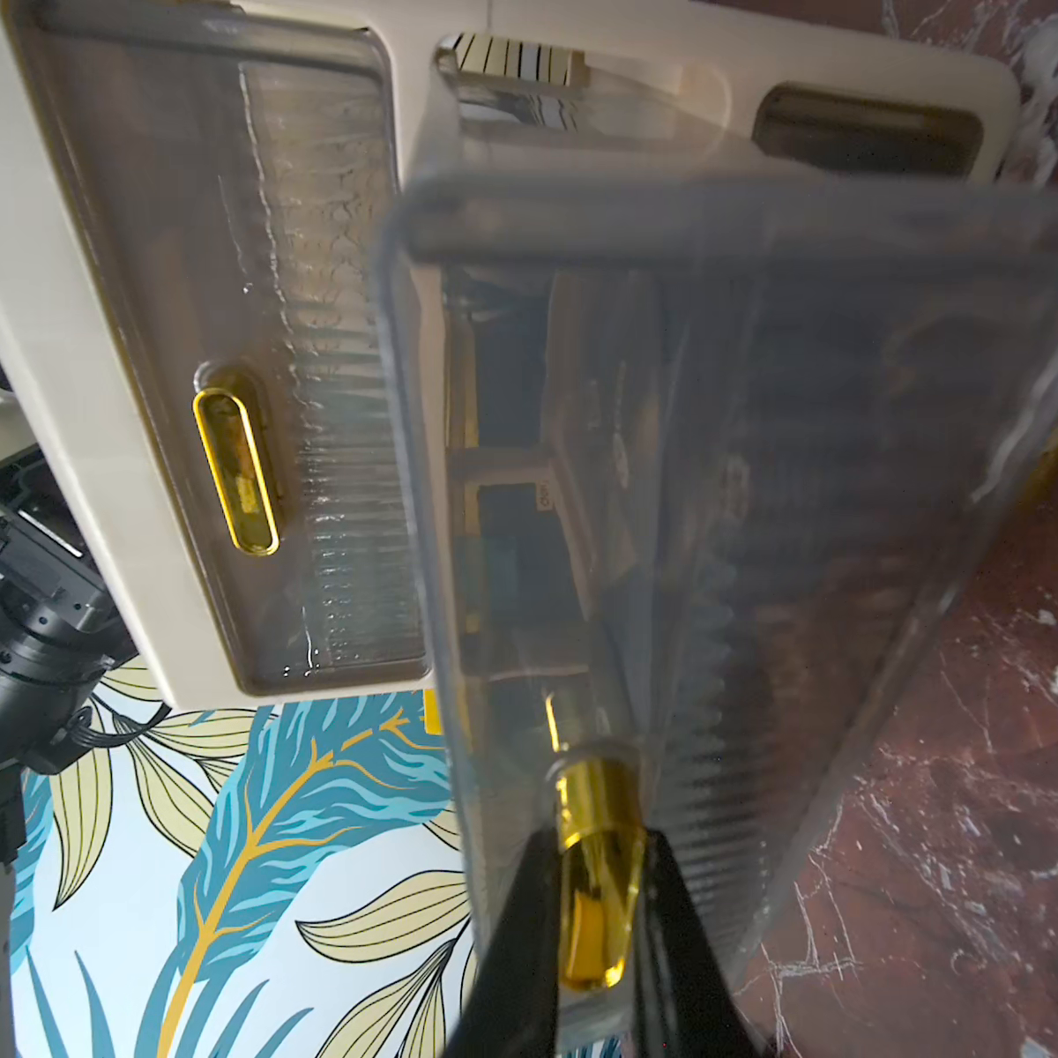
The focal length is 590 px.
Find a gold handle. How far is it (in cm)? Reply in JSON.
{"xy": [227, 409], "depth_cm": 15.2}
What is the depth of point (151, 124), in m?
0.120
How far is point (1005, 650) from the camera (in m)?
0.173
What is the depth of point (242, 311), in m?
0.143
